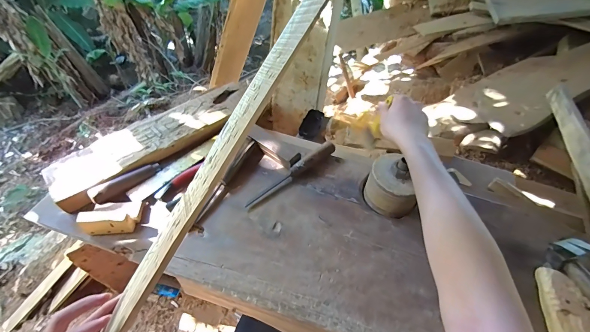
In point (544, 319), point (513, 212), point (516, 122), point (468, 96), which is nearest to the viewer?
point (544, 319)

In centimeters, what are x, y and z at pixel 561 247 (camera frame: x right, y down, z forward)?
(39.6, 12.0, 42.5)

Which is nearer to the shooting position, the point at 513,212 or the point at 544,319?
the point at 544,319

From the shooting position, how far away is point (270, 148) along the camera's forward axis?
2.062ft

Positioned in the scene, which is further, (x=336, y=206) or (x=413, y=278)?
(x=336, y=206)

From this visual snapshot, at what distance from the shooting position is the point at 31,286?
4.944 feet

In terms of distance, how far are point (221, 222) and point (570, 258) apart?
0.56 metres

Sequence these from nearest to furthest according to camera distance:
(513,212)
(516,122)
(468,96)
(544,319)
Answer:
(544,319) < (513,212) < (516,122) < (468,96)

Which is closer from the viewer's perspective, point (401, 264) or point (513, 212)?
point (401, 264)

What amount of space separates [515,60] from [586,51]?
34.5 cm

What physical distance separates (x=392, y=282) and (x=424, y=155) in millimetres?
218

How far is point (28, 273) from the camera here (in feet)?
5.17

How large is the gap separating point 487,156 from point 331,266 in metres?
1.70

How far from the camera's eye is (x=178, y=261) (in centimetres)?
49.7

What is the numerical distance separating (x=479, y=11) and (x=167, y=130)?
2043 millimetres

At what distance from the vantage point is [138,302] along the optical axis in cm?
31.5

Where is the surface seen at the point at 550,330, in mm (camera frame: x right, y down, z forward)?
(370, 237, 415)

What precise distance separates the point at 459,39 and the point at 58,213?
89.48 inches

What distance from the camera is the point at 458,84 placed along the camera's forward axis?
199.5cm

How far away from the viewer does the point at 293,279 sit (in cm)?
47.1

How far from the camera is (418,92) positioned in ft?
6.82

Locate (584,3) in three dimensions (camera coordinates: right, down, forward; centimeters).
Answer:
(169.5, -95.0, 167.8)

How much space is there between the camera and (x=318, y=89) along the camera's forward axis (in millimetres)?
832
